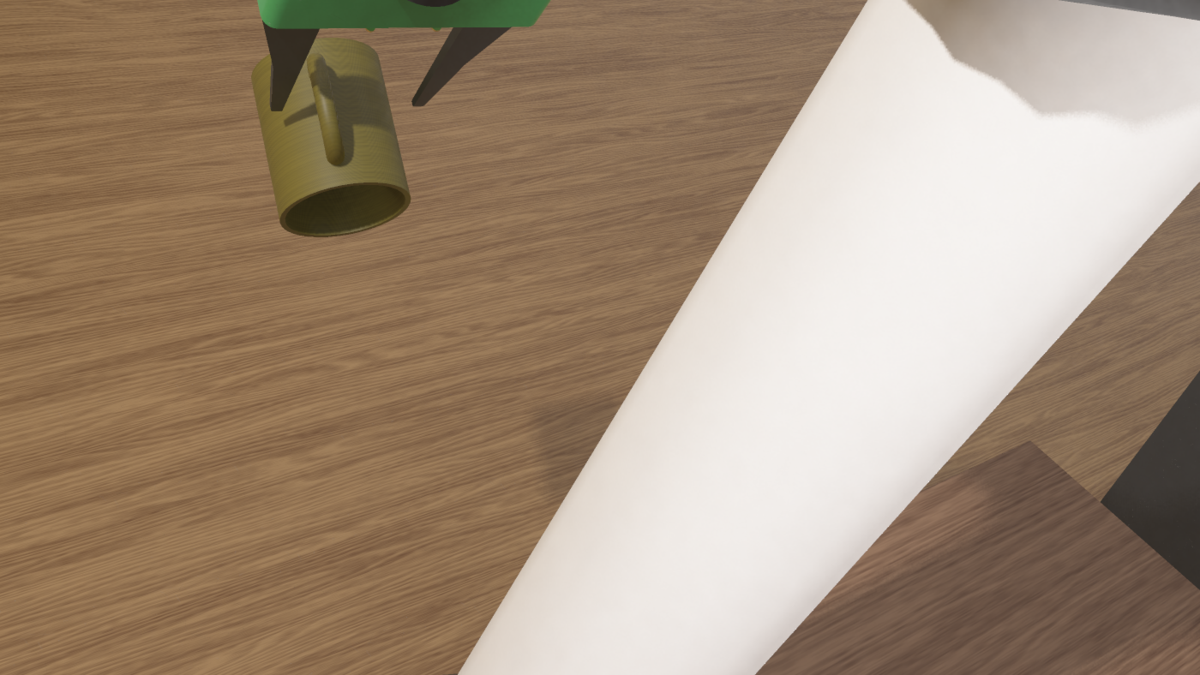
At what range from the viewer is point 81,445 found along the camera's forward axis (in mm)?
1865

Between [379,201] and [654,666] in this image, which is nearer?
[654,666]

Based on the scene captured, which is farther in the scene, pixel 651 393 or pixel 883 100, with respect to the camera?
pixel 651 393

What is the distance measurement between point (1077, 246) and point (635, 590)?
0.165 meters

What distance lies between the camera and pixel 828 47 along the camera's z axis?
3.713 meters

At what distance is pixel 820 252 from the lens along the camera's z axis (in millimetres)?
318

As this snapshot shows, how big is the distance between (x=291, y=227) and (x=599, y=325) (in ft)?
5.370

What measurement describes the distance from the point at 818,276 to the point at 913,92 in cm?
5.0

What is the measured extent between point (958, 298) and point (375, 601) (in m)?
1.599

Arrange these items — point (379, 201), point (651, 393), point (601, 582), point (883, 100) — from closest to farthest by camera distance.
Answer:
point (883, 100) < point (651, 393) < point (601, 582) < point (379, 201)

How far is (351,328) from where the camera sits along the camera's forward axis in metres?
2.223

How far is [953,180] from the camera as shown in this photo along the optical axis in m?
0.289

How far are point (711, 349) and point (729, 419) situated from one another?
0.059ft

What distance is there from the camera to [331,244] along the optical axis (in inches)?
93.41

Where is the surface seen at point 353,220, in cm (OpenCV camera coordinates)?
(-14.6, -6.9, 84.4)

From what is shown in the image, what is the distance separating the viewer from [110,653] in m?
1.640

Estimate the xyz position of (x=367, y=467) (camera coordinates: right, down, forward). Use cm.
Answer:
(-32.7, 18.2, 200.2)

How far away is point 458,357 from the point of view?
7.390 feet

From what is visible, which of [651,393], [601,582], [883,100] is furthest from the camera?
[601,582]

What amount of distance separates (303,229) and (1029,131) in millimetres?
607

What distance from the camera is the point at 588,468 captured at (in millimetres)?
429

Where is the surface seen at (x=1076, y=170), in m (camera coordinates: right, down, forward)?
(0.093, -0.033, 0.279)

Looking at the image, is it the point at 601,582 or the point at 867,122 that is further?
the point at 601,582
